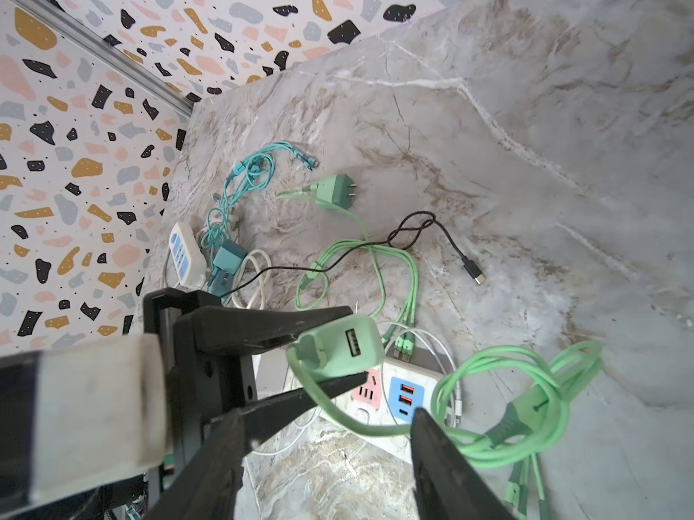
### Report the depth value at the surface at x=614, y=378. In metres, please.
0.244 m.

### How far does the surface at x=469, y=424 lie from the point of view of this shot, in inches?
11.2 in.

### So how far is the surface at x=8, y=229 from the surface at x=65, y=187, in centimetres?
12.7 cm.

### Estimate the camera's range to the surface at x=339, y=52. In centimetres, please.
49.9 cm.

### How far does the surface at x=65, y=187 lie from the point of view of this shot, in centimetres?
61.1 cm.

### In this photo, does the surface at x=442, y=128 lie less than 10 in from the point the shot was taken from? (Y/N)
N.

